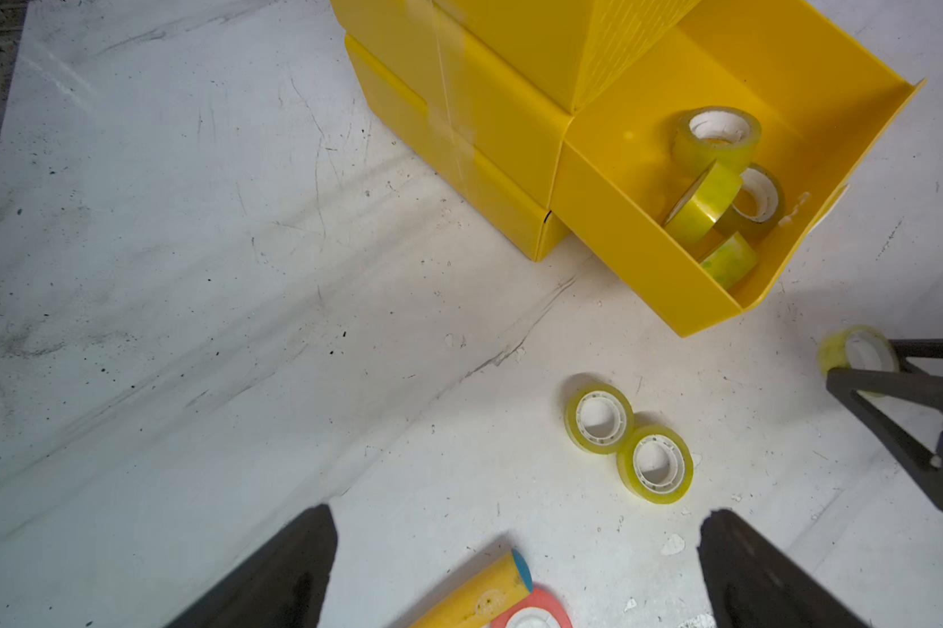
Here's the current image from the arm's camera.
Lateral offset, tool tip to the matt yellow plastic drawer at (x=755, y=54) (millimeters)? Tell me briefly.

162 mm to the right, more or less.

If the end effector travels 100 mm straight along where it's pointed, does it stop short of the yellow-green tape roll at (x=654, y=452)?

yes

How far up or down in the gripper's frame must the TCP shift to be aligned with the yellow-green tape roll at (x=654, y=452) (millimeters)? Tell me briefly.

Go 124 mm down.

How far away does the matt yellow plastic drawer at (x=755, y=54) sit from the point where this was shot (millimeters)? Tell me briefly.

Close to 264 mm.

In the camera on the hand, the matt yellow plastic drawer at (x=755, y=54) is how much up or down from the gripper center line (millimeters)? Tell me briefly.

It's 119 mm up.

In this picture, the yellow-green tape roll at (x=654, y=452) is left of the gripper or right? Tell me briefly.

The yellow-green tape roll at (x=654, y=452)? right.

